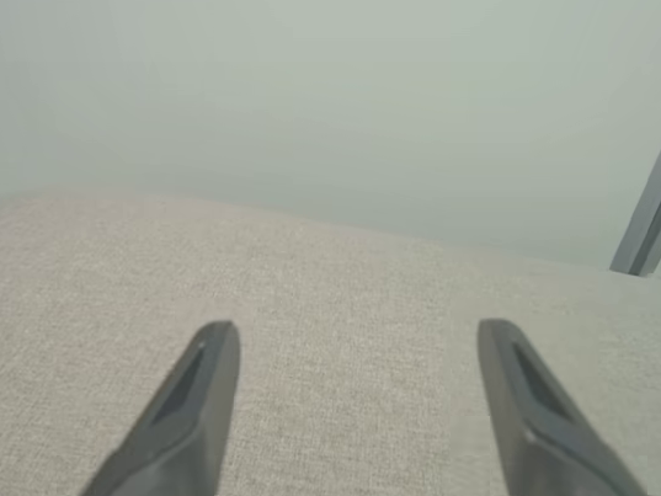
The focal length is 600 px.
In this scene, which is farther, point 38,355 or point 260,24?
point 260,24

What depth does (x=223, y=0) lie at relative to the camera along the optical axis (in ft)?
2.31

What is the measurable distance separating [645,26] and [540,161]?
0.599 ft

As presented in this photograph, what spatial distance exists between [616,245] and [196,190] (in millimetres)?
551

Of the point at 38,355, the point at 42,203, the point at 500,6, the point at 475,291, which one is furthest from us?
the point at 500,6

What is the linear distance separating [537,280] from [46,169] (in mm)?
654

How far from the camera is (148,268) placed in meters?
0.39

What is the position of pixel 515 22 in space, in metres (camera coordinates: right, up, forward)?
(0.205, 0.250, 0.676)

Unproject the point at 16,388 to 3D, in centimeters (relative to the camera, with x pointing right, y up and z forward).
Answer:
(-14.3, -6.4, 27.9)

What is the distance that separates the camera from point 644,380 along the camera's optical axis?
0.33 meters

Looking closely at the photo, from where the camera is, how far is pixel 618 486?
66mm

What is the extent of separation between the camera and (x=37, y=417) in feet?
0.86

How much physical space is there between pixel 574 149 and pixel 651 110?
97mm

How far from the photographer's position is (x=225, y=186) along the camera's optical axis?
792 mm

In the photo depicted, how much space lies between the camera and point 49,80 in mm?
766

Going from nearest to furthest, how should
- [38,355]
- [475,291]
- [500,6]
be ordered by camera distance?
[38,355] < [475,291] < [500,6]

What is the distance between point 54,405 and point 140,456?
0.731ft

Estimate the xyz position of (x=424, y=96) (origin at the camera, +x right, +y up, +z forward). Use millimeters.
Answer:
(111, 177, 718)

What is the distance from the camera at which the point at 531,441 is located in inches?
2.92

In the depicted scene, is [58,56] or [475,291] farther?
[58,56]

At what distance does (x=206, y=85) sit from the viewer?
743mm

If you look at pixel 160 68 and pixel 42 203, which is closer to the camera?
pixel 42 203

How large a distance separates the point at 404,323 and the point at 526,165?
45.1 cm
